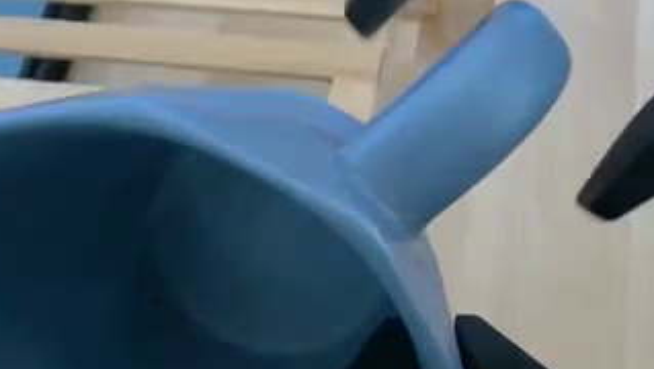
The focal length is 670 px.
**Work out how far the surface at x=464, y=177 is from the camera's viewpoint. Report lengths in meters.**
approximately 0.095 meters

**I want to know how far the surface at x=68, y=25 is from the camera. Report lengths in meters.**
approximately 0.277 meters

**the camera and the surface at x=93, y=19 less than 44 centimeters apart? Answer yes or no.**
yes

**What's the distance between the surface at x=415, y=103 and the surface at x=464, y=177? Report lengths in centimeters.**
approximately 1.3 centimeters

